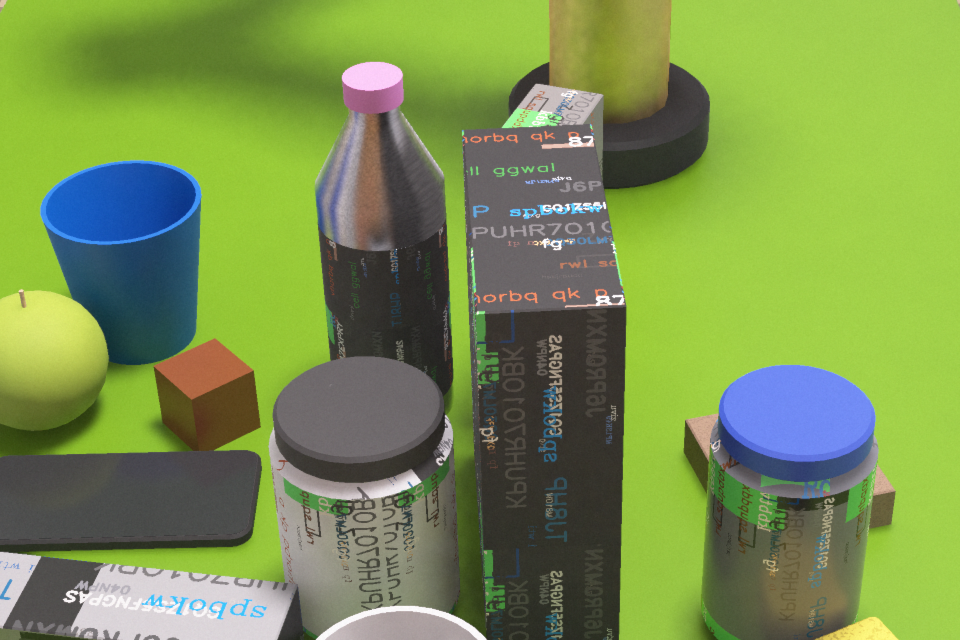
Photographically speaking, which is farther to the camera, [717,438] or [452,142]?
[452,142]

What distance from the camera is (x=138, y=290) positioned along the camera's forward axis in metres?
1.02

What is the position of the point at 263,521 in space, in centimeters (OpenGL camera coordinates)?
(-11.2, -10.4, -94.9)

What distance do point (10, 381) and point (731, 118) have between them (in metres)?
0.55

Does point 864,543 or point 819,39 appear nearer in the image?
point 864,543

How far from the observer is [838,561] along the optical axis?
818 millimetres

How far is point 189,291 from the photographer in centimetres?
105.3

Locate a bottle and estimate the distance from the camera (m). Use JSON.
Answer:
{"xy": [384, 234], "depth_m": 0.927}

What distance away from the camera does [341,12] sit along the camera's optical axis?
143.3cm

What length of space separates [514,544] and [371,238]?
190mm

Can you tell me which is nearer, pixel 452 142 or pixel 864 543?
pixel 864 543

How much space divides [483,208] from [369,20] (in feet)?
2.10

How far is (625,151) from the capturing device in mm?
1187

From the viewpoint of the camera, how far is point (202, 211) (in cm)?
119.8

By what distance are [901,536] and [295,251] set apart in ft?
1.41

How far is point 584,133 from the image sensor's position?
2.840 ft

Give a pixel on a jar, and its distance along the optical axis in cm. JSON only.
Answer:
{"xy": [365, 490], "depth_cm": 80.8}

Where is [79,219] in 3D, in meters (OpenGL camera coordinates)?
(-0.233, 0.058, -1.068)

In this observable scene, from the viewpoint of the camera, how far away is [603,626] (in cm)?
85.4
